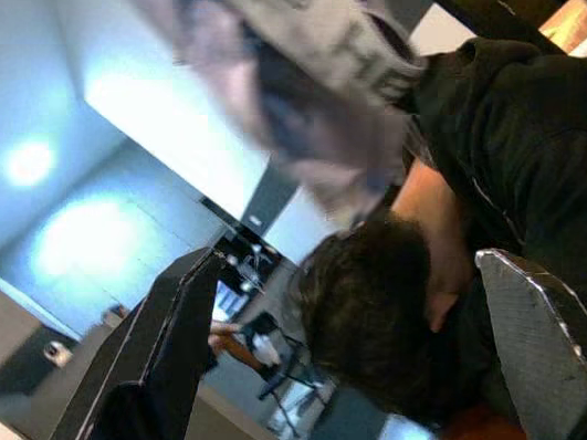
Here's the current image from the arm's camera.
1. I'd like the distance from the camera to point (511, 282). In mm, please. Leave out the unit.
95
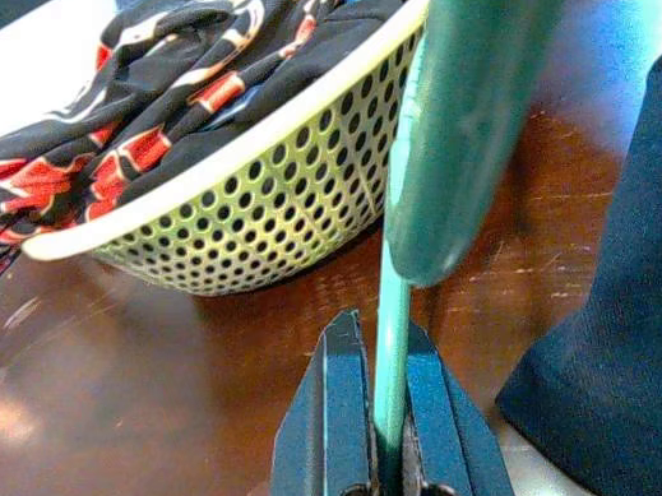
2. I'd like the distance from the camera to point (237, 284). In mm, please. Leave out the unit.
247
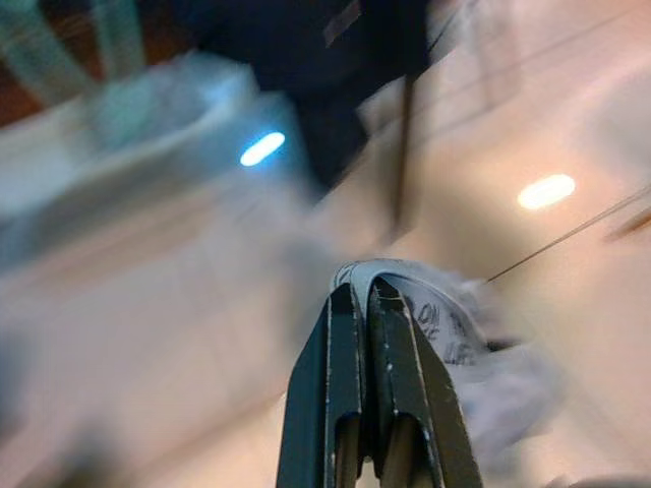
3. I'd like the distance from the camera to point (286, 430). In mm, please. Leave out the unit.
68
